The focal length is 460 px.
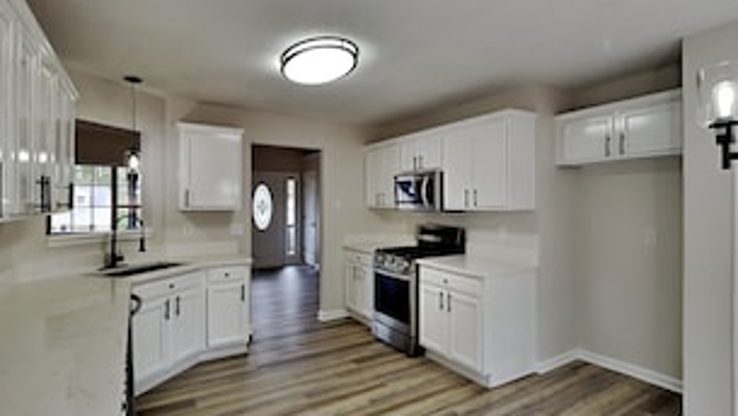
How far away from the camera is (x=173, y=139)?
4.55 m

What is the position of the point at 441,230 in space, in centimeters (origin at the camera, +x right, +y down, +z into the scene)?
(85, 24, 477)

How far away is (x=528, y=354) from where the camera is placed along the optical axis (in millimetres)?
3608

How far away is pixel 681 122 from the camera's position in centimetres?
285

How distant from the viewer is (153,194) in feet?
14.7

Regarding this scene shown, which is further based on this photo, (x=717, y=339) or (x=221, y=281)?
(x=221, y=281)

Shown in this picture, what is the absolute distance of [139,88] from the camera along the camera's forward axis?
168 inches

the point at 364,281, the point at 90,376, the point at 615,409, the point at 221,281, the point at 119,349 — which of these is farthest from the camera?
the point at 364,281

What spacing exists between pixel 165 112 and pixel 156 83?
529mm

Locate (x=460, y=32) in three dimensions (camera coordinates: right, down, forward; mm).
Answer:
(601, -1064, 2697)

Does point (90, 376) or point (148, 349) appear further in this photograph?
point (148, 349)

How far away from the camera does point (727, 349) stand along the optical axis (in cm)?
245

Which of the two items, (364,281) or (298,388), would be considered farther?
(364,281)

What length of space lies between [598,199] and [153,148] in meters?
4.04

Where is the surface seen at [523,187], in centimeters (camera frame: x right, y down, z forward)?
(134, -17, 363)

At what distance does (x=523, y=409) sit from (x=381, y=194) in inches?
116

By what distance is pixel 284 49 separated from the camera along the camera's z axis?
9.96 feet

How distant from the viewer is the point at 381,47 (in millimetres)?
2942

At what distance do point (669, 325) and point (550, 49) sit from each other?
225 cm

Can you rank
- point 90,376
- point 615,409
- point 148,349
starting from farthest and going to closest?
point 148,349, point 615,409, point 90,376

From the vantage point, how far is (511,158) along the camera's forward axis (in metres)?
3.60

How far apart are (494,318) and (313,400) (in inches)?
57.7

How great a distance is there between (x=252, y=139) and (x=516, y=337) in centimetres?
338
